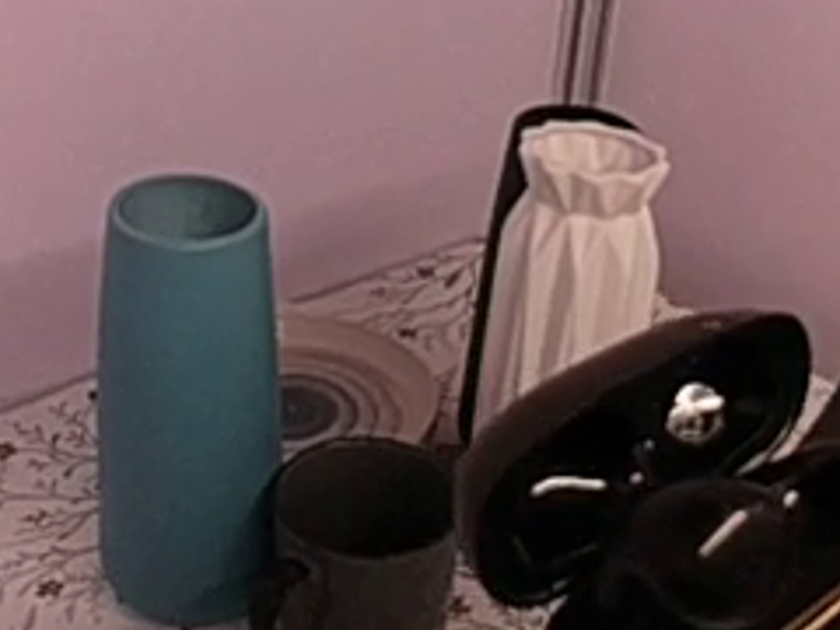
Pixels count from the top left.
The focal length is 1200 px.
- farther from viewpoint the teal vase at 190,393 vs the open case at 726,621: The teal vase.
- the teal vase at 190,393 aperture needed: 8.2cm.
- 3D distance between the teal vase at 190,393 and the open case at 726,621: 42.6cm.
